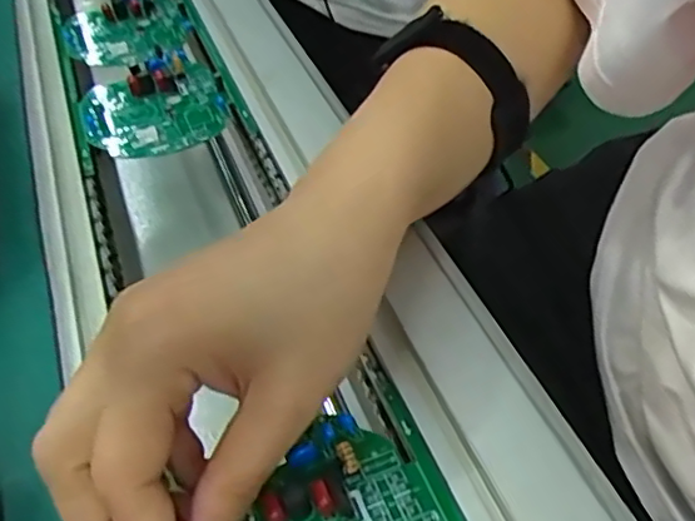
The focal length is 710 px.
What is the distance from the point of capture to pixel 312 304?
0.696 feet

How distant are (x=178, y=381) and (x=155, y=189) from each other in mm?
402

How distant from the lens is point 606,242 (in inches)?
16.58

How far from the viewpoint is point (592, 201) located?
44.2cm

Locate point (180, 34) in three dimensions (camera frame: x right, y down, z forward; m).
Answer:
(-0.110, -0.149, 0.467)

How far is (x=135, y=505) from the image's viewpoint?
19.6cm

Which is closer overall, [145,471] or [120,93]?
[145,471]

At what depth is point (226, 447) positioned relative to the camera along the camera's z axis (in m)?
0.217

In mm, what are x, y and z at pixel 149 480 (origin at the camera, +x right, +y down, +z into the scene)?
(-55, 61, 197)

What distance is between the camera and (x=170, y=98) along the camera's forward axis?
0.414 meters

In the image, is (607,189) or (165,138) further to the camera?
(607,189)

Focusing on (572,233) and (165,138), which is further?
(572,233)

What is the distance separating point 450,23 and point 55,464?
0.234 meters

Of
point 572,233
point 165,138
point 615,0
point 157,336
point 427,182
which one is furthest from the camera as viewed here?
point 572,233

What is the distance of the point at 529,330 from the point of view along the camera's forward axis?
1.549ft

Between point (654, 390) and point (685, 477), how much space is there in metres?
0.041

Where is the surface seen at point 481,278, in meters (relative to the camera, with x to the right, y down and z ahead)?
(0.085, 0.012, 0.449)

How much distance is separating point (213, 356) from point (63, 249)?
14.9 cm

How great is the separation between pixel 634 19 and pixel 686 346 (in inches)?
5.53

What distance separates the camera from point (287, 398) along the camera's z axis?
0.698 ft

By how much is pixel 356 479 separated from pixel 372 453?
0.038 feet

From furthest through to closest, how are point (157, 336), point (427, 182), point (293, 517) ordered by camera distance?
point (427, 182) → point (293, 517) → point (157, 336)

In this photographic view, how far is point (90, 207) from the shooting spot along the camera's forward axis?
0.352m
